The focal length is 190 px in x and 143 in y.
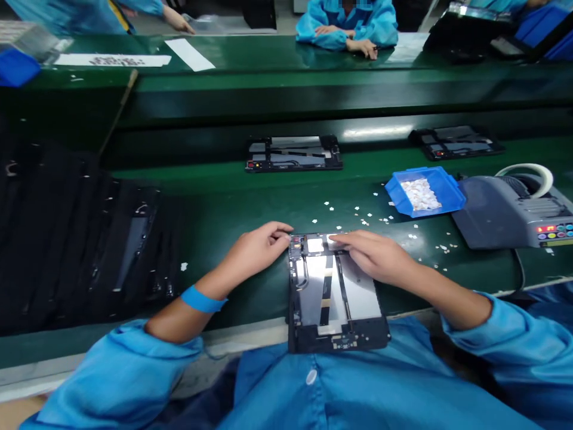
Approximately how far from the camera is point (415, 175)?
43.6 centimetres

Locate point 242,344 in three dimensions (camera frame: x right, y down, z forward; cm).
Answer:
(-6.9, 28.3, 32.9)

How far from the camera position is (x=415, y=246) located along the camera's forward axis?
14.48 inches

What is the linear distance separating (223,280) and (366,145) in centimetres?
54.3

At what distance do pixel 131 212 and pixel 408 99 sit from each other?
102.8 centimetres

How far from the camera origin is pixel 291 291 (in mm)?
331

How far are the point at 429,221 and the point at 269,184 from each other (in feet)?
1.276

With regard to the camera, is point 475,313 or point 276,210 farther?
point 276,210

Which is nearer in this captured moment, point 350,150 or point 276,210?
point 276,210

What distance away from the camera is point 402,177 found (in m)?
0.410

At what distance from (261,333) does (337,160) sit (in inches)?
19.82

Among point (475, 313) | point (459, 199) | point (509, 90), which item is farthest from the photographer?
point (509, 90)

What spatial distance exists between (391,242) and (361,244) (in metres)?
0.046

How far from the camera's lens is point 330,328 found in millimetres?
296

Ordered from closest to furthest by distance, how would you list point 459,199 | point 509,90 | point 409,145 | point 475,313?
point 475,313
point 459,199
point 409,145
point 509,90

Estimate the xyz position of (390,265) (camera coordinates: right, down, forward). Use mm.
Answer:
(141, 91, 238)

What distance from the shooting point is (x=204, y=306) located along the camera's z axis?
0.272 metres

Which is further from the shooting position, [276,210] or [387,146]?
[387,146]

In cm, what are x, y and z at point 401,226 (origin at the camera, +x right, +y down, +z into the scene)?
(25.9, 3.5, 39.2)

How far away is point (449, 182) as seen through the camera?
0.368m

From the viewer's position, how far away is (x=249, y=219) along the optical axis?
41.6 centimetres

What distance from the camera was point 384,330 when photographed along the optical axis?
28.5 centimetres

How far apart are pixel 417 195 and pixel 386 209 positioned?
92mm
